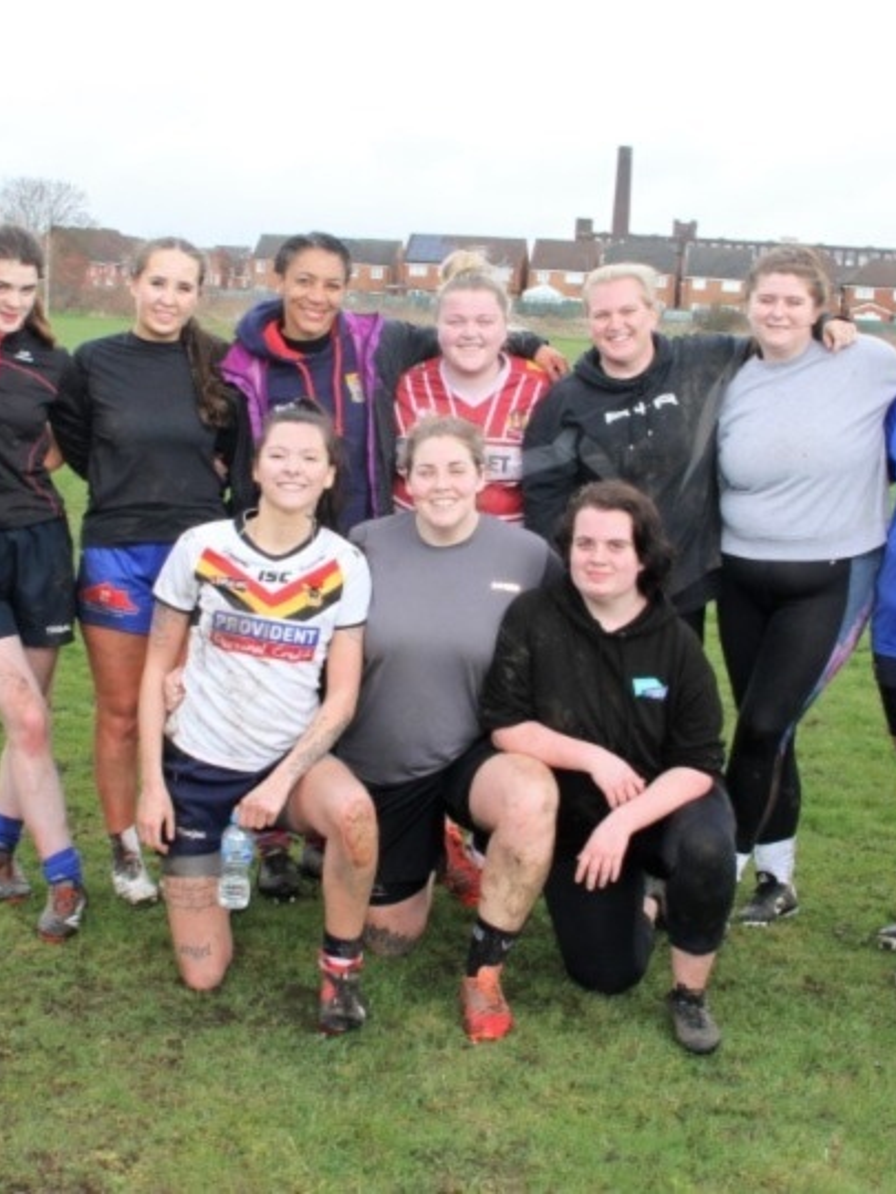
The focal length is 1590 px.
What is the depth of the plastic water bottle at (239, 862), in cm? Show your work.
Opposite edges: (238, 824), (231, 912)
Real span ≈ 30.4 cm
Span in pixels = √((238 − 231)² + (912 − 824)²) = 88 px
Distance = focal length × real span ÷ span in pixels = 1590 × 30.4 ÷ 88 = 549.3 cm
